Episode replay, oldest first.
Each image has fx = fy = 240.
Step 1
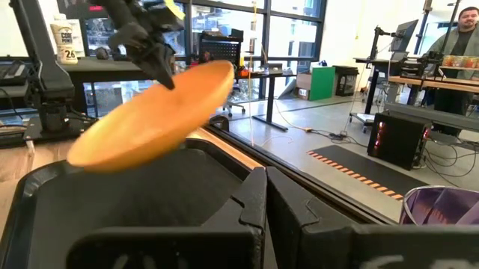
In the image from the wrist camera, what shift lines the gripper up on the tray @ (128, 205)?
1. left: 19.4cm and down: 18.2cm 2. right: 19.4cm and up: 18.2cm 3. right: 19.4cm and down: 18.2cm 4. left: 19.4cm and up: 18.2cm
1
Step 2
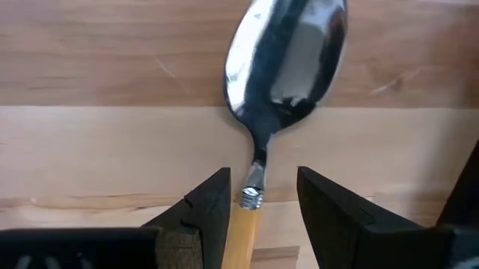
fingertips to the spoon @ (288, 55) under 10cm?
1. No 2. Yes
2
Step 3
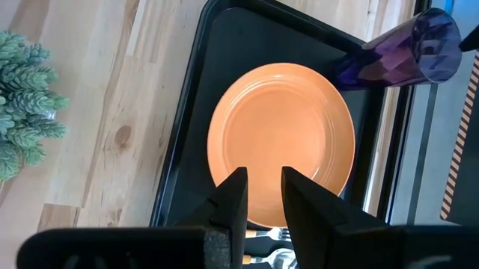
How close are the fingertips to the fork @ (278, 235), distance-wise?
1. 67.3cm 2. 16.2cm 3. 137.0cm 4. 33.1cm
4
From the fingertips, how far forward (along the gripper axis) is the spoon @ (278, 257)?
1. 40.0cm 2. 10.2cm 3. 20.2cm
3
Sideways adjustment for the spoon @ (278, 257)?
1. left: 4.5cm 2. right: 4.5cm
2
